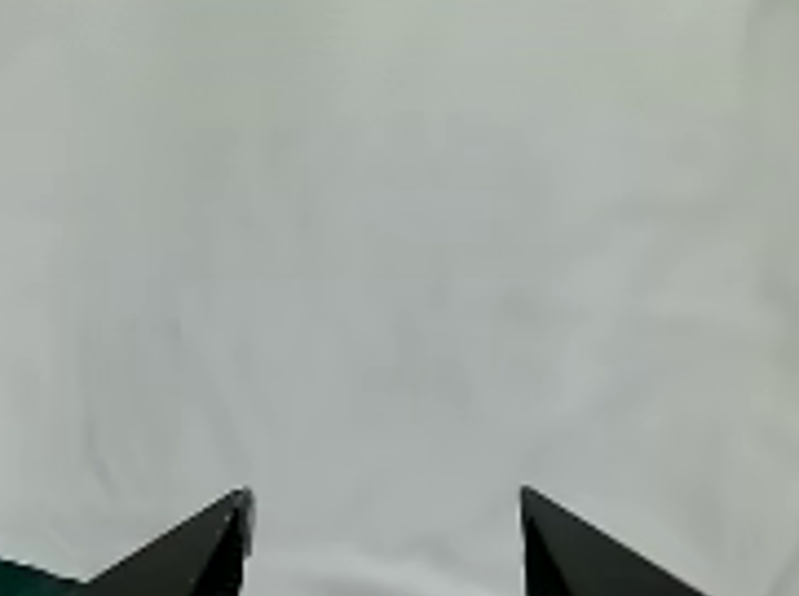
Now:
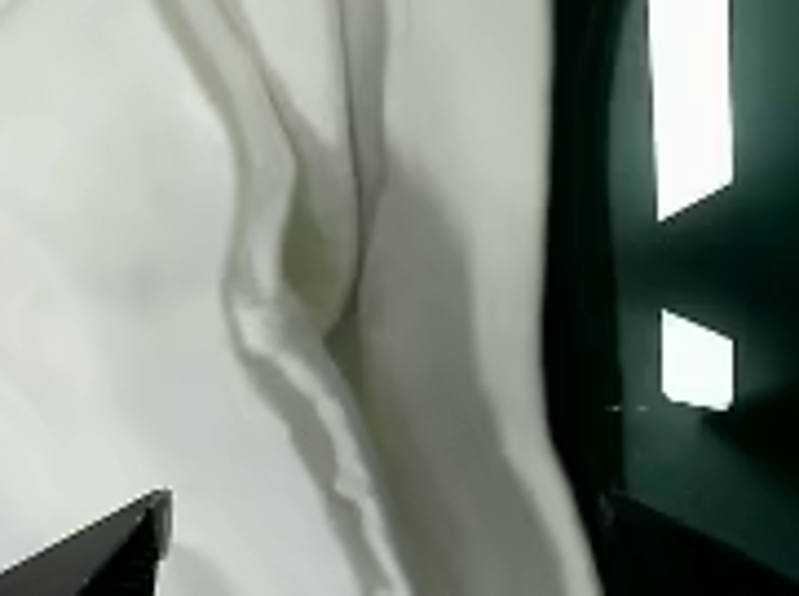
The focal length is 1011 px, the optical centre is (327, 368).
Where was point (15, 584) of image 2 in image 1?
on the gripper
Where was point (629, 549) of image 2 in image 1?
on the gripper
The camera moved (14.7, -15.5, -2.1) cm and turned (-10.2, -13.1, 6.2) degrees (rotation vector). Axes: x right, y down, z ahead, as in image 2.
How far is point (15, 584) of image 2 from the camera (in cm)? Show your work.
Match in image 1: it moves with the camera, so can't triangulate
Depth by eye: about 12.9 cm
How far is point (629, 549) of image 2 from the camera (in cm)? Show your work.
Match in image 1: it moves with the camera, so can't triangulate
Depth by eye: about 14.8 cm
